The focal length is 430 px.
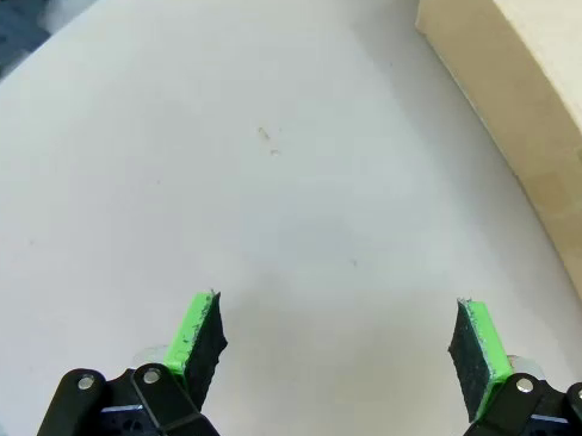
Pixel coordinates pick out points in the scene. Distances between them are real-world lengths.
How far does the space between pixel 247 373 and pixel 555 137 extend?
206mm

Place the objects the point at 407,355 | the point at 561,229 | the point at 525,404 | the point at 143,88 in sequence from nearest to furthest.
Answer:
the point at 525,404 < the point at 561,229 < the point at 407,355 < the point at 143,88

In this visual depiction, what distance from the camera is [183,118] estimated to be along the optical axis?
26.5 centimetres

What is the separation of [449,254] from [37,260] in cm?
28.1

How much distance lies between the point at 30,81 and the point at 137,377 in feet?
1.005

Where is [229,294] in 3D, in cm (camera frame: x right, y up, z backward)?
(-3.6, -4.5, -25.1)

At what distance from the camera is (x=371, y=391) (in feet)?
0.757

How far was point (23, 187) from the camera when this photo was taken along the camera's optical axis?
290 mm

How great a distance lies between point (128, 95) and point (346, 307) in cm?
19.9

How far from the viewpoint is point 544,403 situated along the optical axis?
0.087 meters

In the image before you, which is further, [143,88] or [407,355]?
[143,88]

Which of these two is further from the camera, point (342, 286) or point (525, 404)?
point (342, 286)

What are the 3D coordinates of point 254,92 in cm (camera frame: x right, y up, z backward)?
(-2.3, 7.6, -25.6)

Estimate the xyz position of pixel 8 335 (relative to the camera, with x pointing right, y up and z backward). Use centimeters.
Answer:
(-22.6, -9.5, -28.7)

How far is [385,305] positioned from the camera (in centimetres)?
23.2

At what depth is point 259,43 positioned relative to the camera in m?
0.257

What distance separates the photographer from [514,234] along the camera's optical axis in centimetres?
22.0

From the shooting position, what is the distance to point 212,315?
0.133m

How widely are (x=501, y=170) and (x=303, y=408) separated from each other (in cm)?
17.8

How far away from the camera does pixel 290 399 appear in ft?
0.788

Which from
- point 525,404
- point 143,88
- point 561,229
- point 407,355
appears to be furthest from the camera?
point 143,88

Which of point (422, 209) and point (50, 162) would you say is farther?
point (50, 162)
